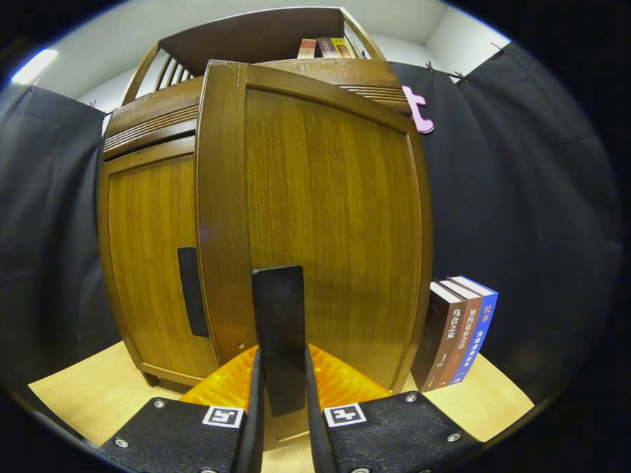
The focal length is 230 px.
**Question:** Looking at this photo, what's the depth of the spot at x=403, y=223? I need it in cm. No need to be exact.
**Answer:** 24 cm

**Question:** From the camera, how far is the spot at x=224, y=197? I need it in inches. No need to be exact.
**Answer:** 5 in

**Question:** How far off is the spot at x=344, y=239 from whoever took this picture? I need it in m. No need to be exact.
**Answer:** 0.20 m

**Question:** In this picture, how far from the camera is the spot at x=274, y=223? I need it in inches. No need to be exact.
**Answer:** 6 in

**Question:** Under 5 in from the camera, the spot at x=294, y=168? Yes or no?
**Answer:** no

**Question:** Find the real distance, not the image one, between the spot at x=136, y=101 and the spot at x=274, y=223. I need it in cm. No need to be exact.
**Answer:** 45 cm

